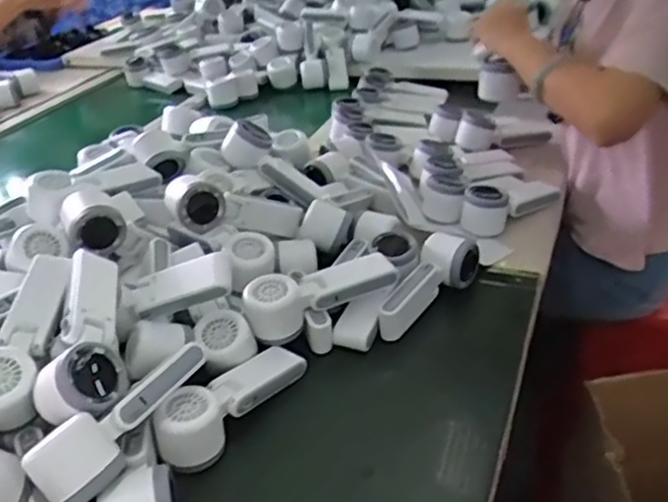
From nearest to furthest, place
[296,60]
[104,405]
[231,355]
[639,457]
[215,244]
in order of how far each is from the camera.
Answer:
[104,405] < [231,355] < [215,244] < [639,457] < [296,60]

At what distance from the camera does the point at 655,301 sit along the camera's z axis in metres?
1.065

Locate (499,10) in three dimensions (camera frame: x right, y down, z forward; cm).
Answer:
(23.7, -34.3, 95.5)

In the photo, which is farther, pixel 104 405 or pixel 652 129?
pixel 652 129

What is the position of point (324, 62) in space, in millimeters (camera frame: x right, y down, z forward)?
(-19, -391, 1391)

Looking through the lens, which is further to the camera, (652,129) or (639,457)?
(639,457)

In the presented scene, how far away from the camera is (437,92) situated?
124.4 centimetres

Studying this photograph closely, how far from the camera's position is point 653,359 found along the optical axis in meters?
1.118

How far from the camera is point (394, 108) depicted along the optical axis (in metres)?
1.224

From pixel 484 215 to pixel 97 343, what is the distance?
50.8 centimetres

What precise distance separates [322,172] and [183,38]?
836 millimetres

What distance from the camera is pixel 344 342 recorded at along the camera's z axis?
0.717m

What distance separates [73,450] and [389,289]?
0.372 meters

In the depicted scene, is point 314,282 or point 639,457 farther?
point 639,457

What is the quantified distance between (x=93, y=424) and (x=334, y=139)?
2.273ft

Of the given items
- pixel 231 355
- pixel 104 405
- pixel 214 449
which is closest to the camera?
pixel 104 405

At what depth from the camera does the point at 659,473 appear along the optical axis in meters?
0.993

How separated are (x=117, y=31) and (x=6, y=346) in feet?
4.803

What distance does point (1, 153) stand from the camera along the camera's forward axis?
1554 millimetres

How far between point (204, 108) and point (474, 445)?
3.244 feet

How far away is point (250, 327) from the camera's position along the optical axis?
26.84 inches

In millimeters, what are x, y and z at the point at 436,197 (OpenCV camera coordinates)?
(138, -72, 900)

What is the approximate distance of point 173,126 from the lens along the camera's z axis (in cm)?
104.1
